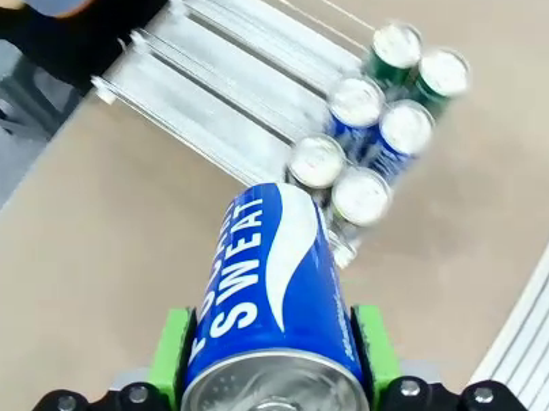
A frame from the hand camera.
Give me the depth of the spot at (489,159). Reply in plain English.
Relative to the camera, the spot at (489,159) sits at a depth of 57.0 centimetres.
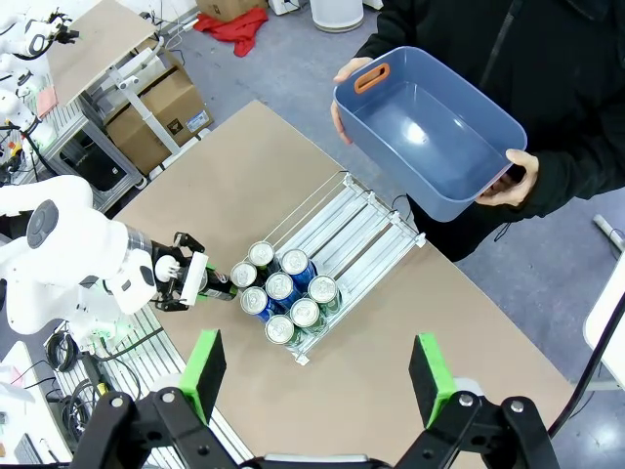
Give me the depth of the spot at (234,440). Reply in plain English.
Relative to the camera, the spot at (234,440) sits at a depth of 78.4 centimetres.
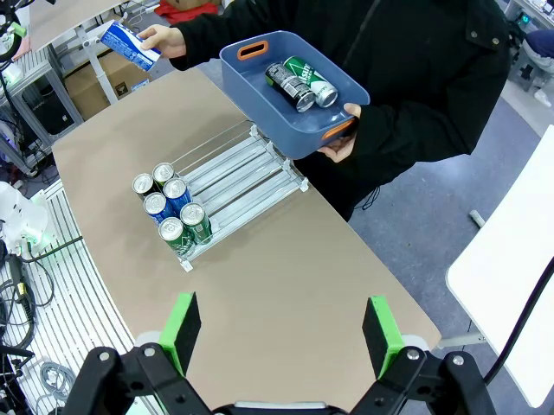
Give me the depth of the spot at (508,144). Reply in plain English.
Relative to the camera, the spot at (508,144) sits at a depth of 212.4 centimetres.
